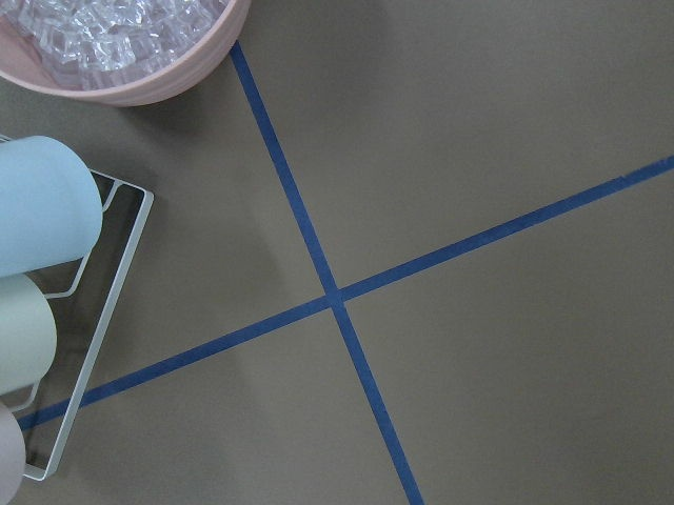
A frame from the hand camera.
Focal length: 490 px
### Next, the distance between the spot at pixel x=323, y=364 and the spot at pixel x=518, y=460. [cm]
16.5 centimeters

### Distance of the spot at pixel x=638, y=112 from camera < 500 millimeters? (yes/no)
yes

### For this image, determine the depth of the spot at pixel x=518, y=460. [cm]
37.2 centimeters

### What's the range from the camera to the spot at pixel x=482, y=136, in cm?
37.9 centimeters

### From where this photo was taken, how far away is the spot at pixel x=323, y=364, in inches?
15.0 inches

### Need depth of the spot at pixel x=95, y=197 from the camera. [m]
0.303 meters

